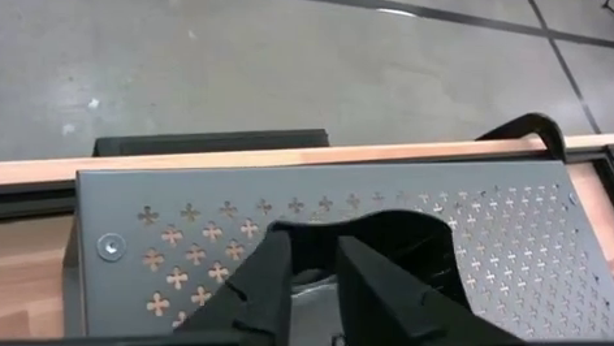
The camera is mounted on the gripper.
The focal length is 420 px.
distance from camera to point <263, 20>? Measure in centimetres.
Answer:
186.8 cm
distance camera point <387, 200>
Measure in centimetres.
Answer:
22.2 cm
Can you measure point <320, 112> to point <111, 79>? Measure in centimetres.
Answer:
82.1 cm
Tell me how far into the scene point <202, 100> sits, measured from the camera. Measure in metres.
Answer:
1.554 m
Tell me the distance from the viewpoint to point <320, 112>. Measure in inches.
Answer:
70.2 in
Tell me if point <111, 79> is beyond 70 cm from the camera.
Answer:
Yes
